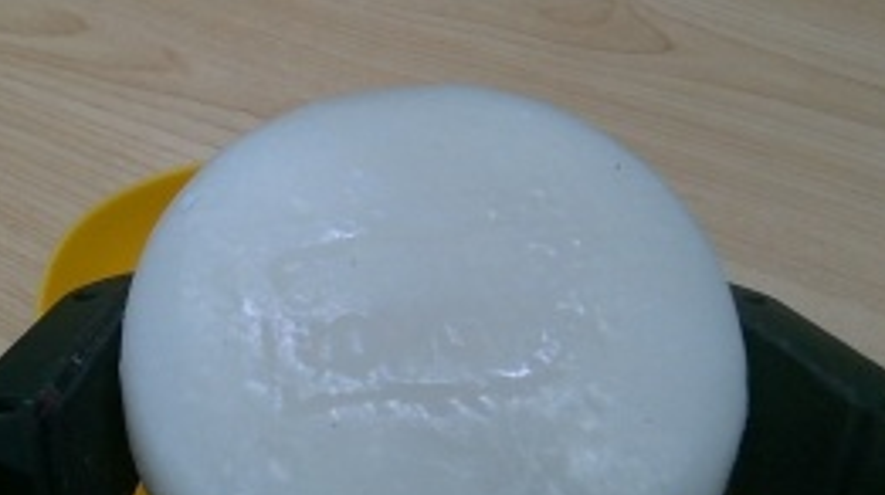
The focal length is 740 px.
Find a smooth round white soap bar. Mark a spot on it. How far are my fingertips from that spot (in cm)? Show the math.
Where the fingertips would meet: at (405, 351), depth ≈ 11.2 cm
Smooth round white soap bar: at (432, 371), depth ≈ 7.2 cm
Ahead = object depth - fingertip depth = 7.2 - 11.2 = -4.0 cm
Right of the fingertips ≈ -0.1 cm
Down from the fingertips ≈ -0.1 cm
Total distance = √(ahead² + right² + down²) = √((-4.0)² + (-0.1)² + (-0.1)²) = 4.0 cm
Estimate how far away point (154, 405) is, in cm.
7.6
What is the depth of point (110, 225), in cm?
13.4
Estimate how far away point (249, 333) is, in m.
0.075
